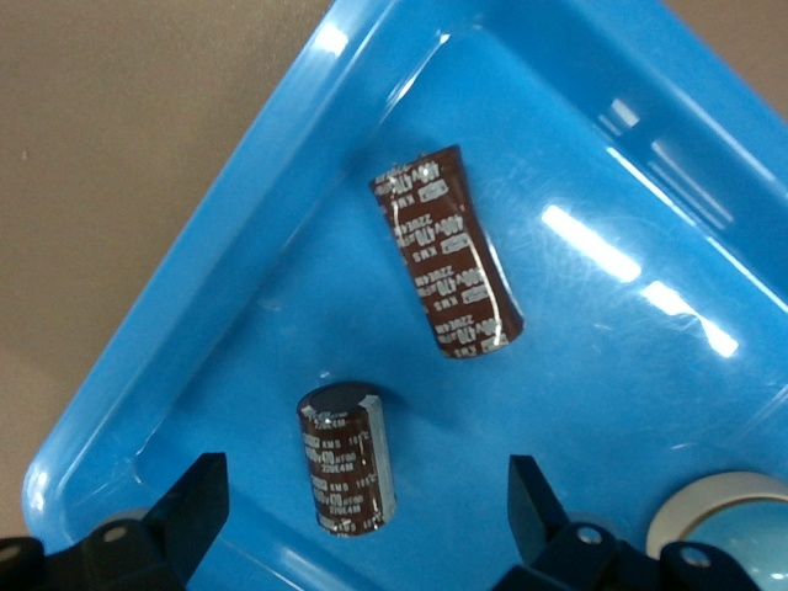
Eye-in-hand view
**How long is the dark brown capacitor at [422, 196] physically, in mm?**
59 mm

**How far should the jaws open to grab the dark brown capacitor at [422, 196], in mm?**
24 mm

